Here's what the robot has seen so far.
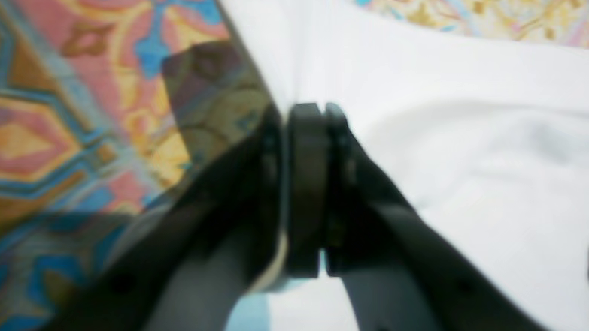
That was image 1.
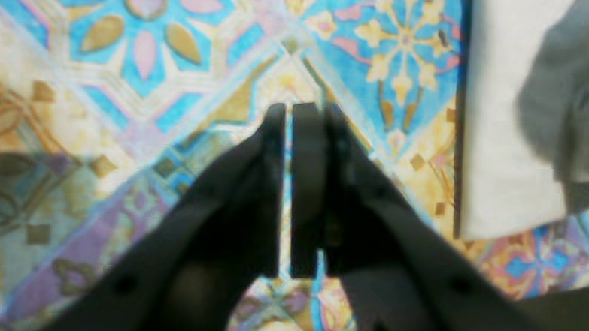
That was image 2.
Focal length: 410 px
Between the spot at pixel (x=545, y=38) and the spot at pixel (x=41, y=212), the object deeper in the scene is the spot at pixel (x=545, y=38).
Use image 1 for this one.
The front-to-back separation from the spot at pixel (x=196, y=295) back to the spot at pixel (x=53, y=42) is 3 inches.
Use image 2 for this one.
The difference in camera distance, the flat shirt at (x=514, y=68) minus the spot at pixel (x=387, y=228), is 6 inches.
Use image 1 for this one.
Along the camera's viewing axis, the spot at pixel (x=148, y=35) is 6 inches out.
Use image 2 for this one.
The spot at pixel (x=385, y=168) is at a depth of 8 inches.
